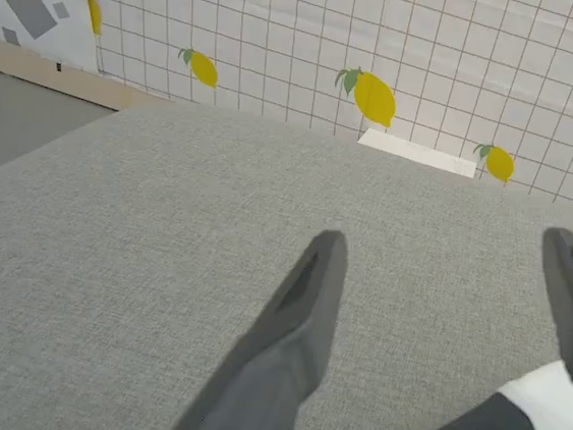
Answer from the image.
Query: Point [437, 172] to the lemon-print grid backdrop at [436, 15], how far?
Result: The 3D distance between point [437, 172] and the lemon-print grid backdrop at [436, 15] comes to 47.3 cm.
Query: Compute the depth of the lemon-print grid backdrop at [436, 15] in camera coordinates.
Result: The distance from the camera to the lemon-print grid backdrop at [436, 15] is 75.4 cm.
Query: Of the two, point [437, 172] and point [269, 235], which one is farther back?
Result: From the camera's viewpoint, the farther of point [437, 172] and point [269, 235] is point [437, 172].
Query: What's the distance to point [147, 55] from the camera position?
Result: The depth of point [147, 55] is 102.2 cm.
